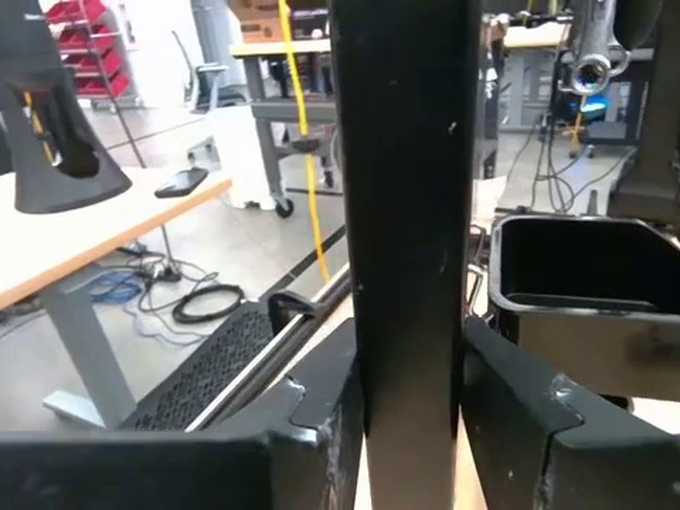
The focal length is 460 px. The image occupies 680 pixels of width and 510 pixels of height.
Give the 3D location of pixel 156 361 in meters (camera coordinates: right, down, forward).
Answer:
(-0.727, 0.427, 1.877)

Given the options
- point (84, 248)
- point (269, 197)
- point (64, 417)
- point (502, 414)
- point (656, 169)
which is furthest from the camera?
point (269, 197)

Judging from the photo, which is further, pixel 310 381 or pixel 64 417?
pixel 64 417

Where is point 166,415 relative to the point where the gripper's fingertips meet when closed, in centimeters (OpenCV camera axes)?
(-29.5, 23.8, 64.3)

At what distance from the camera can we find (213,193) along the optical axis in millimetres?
1138

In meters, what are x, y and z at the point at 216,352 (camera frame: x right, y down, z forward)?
(-0.233, 0.184, 0.887)

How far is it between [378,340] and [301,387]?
0.72 inches

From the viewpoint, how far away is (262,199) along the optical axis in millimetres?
3276

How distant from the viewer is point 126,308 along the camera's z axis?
228.6cm

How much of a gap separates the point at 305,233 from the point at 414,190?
2.79 metres

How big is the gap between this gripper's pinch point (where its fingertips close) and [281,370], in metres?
0.46

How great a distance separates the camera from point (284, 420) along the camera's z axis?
61mm

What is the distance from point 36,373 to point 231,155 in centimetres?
177.8

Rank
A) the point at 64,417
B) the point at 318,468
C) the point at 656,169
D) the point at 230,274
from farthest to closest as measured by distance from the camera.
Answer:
the point at 230,274
the point at 64,417
the point at 656,169
the point at 318,468

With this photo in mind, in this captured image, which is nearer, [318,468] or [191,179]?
[318,468]

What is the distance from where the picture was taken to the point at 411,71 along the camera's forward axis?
63 mm

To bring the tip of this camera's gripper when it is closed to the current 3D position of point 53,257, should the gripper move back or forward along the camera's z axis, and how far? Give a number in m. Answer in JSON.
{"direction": "forward", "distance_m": 0.736}

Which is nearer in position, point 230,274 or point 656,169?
point 656,169

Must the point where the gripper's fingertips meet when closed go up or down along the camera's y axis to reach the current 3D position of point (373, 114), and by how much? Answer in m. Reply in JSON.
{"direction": "up", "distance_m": 0.040}

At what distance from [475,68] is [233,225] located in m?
3.11

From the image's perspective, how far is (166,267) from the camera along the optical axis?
2594 mm

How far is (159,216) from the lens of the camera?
1.00 meters

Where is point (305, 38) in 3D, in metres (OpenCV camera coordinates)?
(-0.179, -1.139, 2.440)

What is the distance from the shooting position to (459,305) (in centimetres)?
7.7

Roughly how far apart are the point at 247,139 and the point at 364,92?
10.315 feet

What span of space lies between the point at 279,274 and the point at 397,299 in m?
2.35

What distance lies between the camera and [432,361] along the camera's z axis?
0.08m
